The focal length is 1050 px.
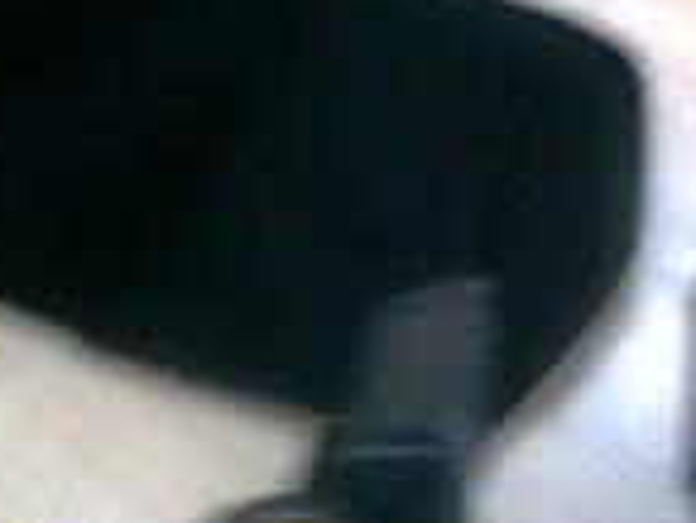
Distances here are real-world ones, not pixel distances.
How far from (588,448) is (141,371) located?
0.07 m

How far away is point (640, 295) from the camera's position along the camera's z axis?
15.1 cm

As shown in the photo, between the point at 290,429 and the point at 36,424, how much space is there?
4.0 cm

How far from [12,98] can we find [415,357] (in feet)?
0.36

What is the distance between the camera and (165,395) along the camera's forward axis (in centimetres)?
15.8

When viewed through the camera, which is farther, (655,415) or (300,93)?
(300,93)

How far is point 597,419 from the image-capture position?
0.14 meters

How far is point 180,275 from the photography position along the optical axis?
161 millimetres

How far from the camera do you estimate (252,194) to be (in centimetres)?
15.9

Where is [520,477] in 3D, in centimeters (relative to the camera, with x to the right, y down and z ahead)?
(2.4, 3.0, 14.3)

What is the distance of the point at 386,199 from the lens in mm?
153

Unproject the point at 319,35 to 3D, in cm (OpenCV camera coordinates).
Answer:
(-0.4, -3.5, 16.9)

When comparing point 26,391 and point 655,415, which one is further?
point 26,391

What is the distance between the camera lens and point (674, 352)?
0.15 meters

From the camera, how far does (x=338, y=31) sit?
0.17 metres

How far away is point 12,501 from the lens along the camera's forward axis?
155 millimetres

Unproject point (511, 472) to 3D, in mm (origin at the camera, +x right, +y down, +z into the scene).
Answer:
(23, 30, 143)

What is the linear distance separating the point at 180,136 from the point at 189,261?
2.0 centimetres

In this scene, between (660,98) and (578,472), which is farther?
(660,98)

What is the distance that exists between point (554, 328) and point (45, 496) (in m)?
0.08
